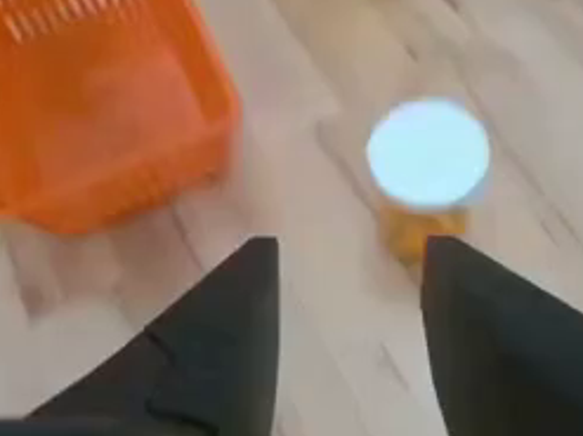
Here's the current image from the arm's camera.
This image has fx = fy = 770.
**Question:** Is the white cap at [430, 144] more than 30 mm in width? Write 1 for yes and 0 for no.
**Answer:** 1

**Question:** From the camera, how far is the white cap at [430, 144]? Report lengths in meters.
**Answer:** 0.285

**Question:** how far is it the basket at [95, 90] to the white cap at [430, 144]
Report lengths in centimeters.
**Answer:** 19.3

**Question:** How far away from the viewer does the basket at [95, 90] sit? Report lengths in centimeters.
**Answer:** 40.1

